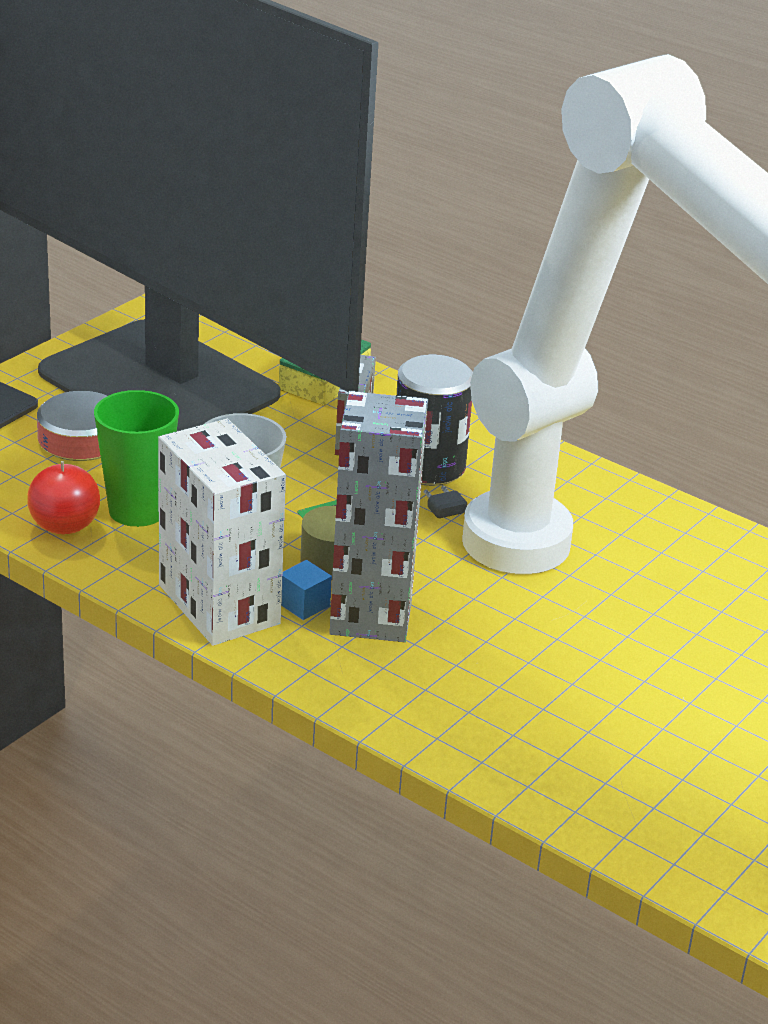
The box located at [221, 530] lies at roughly 1.65 m from the camera.
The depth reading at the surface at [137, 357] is 2.11 m.
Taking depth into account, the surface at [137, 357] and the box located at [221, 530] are 0.51 m apart.
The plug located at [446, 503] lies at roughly 1.90 m from the camera.
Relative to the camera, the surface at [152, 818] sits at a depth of 2.65 m.
